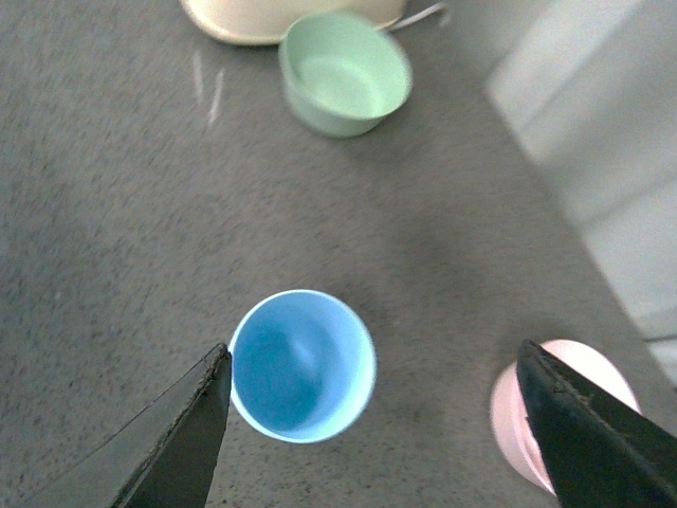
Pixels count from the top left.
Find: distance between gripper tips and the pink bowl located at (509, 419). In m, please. 0.266
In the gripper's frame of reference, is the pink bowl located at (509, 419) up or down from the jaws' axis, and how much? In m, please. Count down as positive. 0.194
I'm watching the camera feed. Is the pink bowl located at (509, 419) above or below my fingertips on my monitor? Below.
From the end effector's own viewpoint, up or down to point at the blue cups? down
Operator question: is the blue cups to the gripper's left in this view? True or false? True.
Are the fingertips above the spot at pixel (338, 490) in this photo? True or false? True.
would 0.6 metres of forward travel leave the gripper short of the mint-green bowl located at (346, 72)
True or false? False.
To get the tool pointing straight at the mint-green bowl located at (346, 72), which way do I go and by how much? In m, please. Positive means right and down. -0.002, -0.020
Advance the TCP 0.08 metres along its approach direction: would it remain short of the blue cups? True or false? True.
